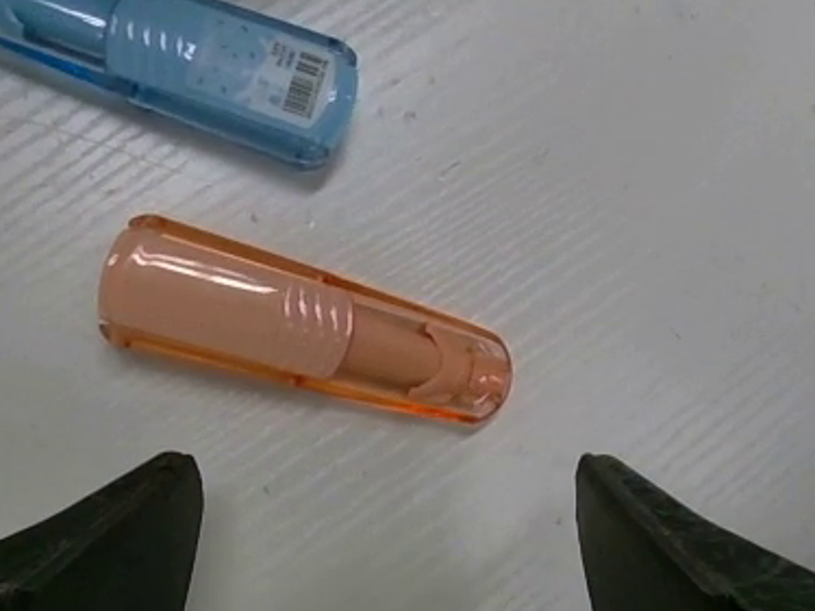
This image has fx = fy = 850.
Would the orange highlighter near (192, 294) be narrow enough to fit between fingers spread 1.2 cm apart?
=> Nope
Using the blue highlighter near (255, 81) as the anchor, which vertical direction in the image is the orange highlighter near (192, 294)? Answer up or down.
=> Down
